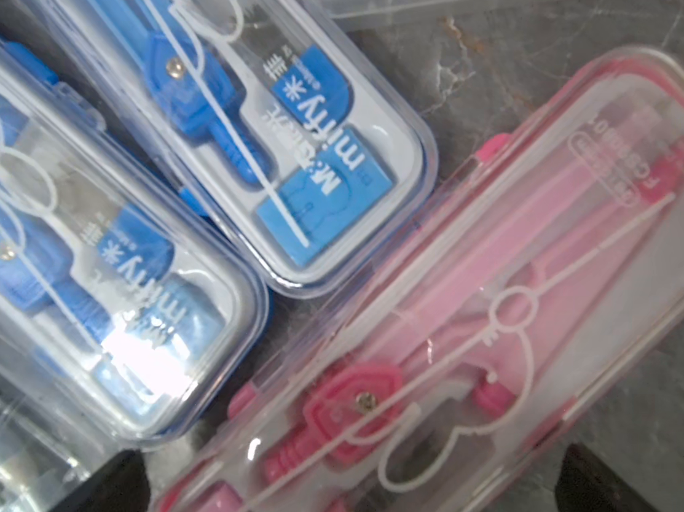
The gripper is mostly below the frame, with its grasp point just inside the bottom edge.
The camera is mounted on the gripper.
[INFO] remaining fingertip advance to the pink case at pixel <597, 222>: 0.7in.
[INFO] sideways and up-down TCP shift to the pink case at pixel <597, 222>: Right 2.1in, up 2.0in.
